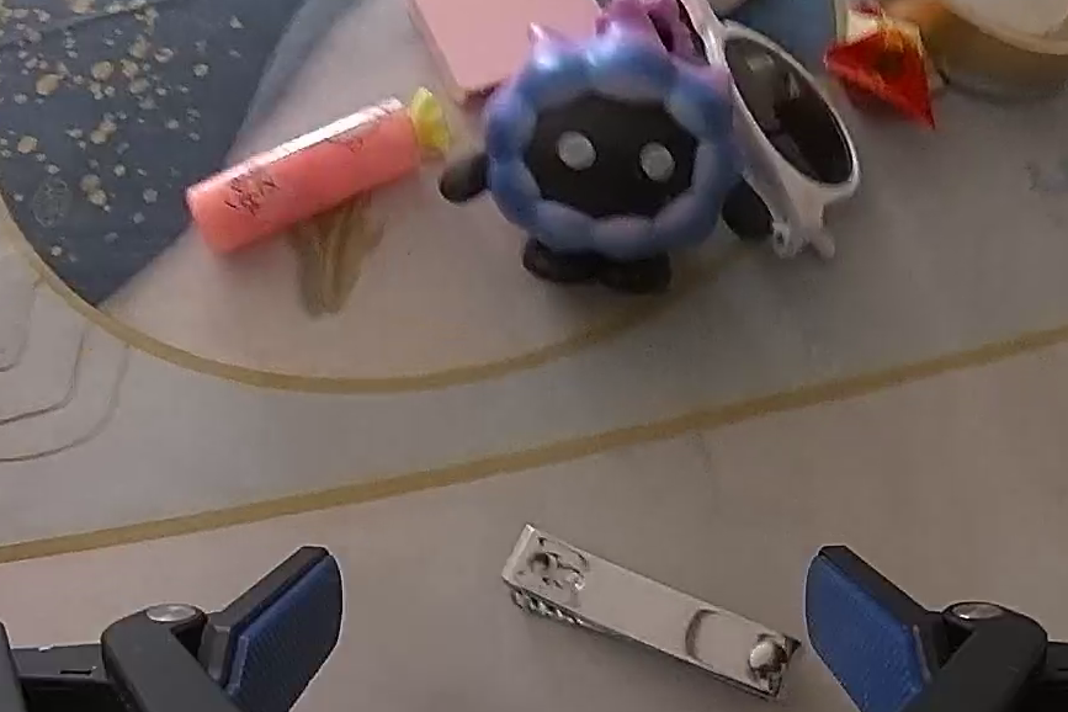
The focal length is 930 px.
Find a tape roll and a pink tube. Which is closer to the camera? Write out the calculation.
Tape roll: at (992, 57), depth ≈ 21.9 cm
Pink tube: at (383, 141), depth ≈ 19.7 cm
Comparison: 19.7 < 21.9
Closer: pink tube
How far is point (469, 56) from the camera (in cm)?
21.2
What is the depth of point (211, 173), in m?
0.207
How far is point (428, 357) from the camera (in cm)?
19.3
